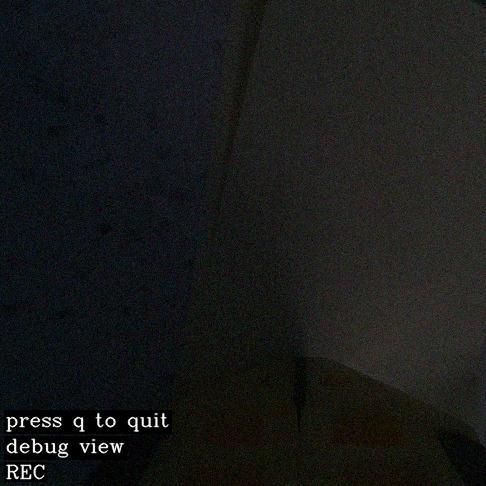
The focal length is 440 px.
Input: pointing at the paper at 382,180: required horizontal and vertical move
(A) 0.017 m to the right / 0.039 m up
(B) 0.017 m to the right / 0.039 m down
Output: (A) 0.017 m to the right / 0.039 m up
